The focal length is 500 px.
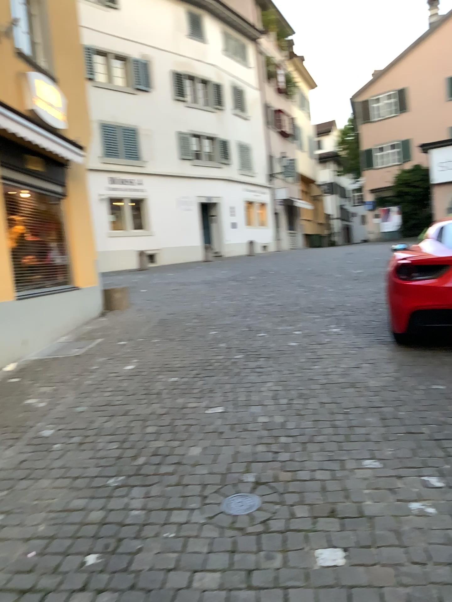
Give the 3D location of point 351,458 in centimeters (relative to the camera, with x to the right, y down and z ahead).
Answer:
(69, 91, 278)

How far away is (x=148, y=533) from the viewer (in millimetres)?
2268

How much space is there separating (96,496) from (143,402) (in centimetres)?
139

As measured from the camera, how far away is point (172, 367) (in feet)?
16.2

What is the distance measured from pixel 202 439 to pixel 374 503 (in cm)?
122

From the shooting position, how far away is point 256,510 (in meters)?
2.37

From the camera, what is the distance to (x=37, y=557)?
7.08 ft

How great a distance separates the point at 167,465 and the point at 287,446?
718 mm

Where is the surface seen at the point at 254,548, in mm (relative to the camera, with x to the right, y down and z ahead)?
(122, 1056, 2094)

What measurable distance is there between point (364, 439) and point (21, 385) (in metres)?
3.26

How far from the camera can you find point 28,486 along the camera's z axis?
282 cm

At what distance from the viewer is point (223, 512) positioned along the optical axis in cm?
238

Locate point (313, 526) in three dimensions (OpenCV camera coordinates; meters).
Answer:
(0.38, 1.01, 2.19)

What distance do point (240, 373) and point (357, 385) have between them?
3.56ft

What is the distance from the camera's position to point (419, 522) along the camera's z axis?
2.17 m

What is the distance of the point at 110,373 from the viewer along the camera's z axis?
16.0 ft

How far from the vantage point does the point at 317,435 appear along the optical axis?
123 inches
